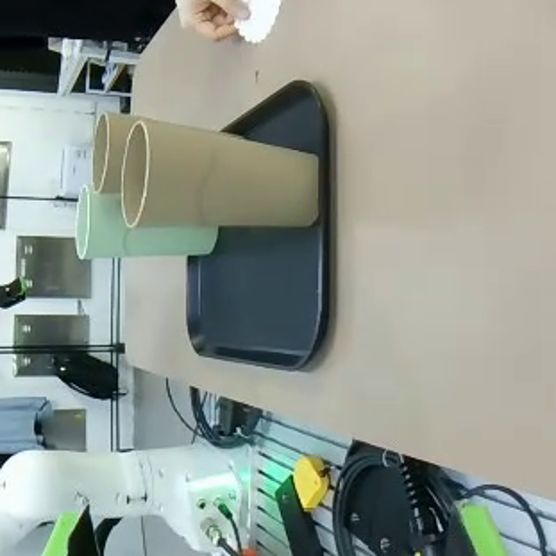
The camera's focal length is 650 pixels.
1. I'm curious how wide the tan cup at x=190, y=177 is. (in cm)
Approx. 7.5 cm
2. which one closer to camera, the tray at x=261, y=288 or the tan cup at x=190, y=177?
The tan cup
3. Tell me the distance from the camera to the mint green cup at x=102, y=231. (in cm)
Approx. 69.4 cm
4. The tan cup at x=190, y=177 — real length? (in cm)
Approx. 16.3 cm
